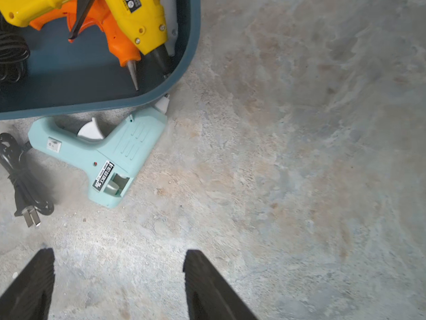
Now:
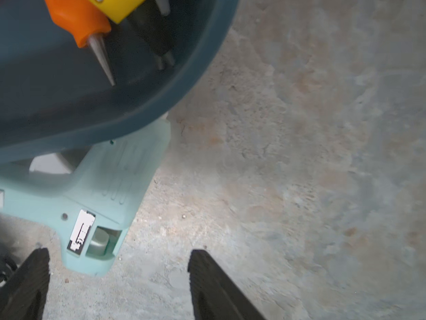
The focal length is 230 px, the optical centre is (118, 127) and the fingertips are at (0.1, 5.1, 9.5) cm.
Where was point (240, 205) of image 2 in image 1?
[206, 179]
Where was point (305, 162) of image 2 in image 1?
[248, 155]
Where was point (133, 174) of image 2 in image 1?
[141, 142]
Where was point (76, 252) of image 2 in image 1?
[98, 188]
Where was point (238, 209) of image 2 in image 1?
[204, 181]
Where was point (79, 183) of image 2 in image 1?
[107, 144]
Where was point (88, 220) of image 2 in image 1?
[109, 167]
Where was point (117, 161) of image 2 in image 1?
[132, 133]
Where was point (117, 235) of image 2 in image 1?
[126, 181]
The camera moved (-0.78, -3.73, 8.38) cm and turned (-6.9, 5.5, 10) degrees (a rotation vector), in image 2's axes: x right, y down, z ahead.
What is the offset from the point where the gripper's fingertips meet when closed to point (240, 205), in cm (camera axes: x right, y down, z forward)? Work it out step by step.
In image 1: (206, 179)
Lens distortion: small
With the camera's turn undone = (206, 179) rotated by (6.9, -5.5, -10) degrees = (185, 136)
Disparity in y = 136 - 205 = -69 px
Pixels from centre = 136 - 127 = 9 px
Depth = (focal length * move down - pixels from centre * move ahead) / disparity = (230 * (-3.73) - 9 * 8.38) / (-69) = (-857.9 - 75.42) / (-69) = -933.32 / (-69) = 13.5 cm
Right of the camera ~ 7.2 cm
Down from the camera ~ 4.2 cm
From the fingertips = (right, down, depth) - fingertips = (7.2, 4.2, 13.5) - (0.1, 5.1, 9.5) = (7.1, -0.9, 4.0) cm
If I closed now, would that point be between the fingertips? no
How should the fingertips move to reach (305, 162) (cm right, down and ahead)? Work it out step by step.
In image 1: (248, 155)
Lens distortion: small
With the camera's turn undone = (248, 155) rotated by (6.9, -5.5, -10) degrees = (221, 107)
Disparity in x = 221 - 305 = -84 px
Pixels from centre = 221 - 118 = 103 px
Depth = (focal length * move right - pixels from centre * move ahead) / disparity = (230 * (-0.78) - 103 * 8.38) / (-84) = (-179.4 - 863.14) / (-84) = -1042.54 / (-84) = 12.4 cm
Right of the camera ~ 10.2 cm
Down from the camera ~ 1.7 cm
From the fingertips = (right, down, depth) - fingertips = (10.2, 1.7, 12.4) - (0.1, 5.1, 9.5) = (10.1, -3.4, 2.9) cm
If I closed now, would that point be between the fingertips? no
